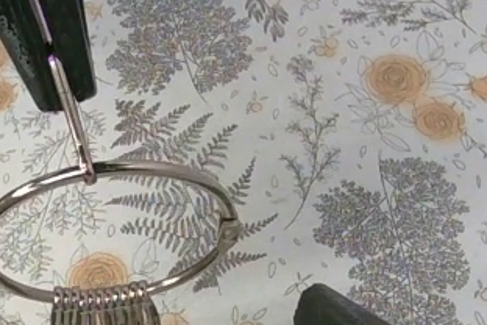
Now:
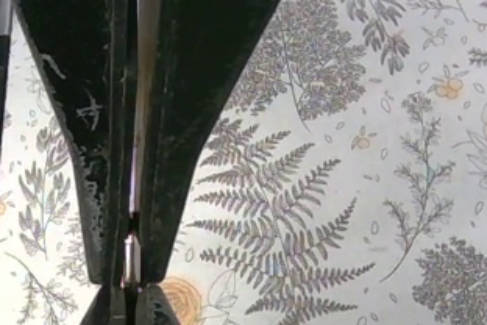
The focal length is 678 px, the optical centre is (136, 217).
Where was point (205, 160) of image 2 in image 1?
[115, 141]
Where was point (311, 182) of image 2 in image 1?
[213, 148]
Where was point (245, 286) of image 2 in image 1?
[165, 251]
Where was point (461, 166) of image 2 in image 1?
[344, 116]
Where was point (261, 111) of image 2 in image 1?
[161, 90]
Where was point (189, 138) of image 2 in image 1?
moved
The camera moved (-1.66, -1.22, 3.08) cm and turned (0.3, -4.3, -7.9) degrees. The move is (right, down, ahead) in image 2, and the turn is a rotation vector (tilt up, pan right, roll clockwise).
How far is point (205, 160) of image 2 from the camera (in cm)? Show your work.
Same point in image 1: (115, 141)
Lens distortion: small
With the camera's turn undone = (115, 141) rotated by (-0.3, 4.3, 7.9) degrees = (176, 146)
Shift in x = 176 - 205 = -29 px
Pixels from centre = 176 - 136 = 40 px
Depth = (focal length × move right - pixels from centre × move ahead) / shift = (678 × (-1.66) - 40 × 3.08) / (-29) = (-1125.48 - 123.2) / (-29) = -1248.68 / (-29) = 43.1 cm
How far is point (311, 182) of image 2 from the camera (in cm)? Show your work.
Same point in image 1: (213, 148)
Lens distortion: small
With the camera's turn undone = (213, 148) rotated by (-0.3, 4.3, 7.9) degrees = (274, 166)
Shift in x = 274 - 311 = -37 px
Pixels from centre = 274 - 136 = 138 px
Depth = (focal length × move right - pixels from centre × move ahead) / shift = (678 × (-1.66) - 138 × 3.08) / (-37) = (-1125.48 - 425.04) / (-37) = -1550.52 / (-37) = 41.9 cm
